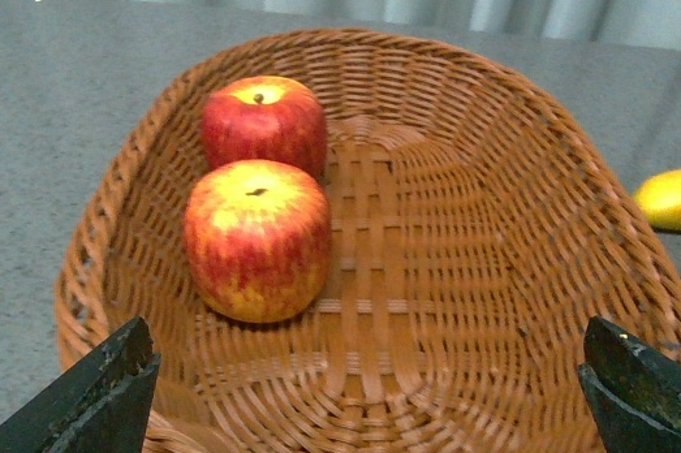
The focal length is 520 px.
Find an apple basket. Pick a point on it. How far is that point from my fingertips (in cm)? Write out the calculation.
Where the fingertips would meet: pixel (356, 325), depth ~ 10.2 cm
Apple basket: pixel (419, 396), depth ~ 21.8 cm
Forward = object depth - fingertip depth = 21.8 - 10.2 = 11.6 cm
Right of the fingertips ~ 3.7 cm
Down from the fingertips ~ 5.4 cm
Straight-line distance = sqrt(forward**2 + right**2 + down**2) = sqrt(11.6**2 + 3.7**2 + 5.4**2) = 13.3 cm
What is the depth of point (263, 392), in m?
0.22
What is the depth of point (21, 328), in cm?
25.0
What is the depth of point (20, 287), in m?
0.27
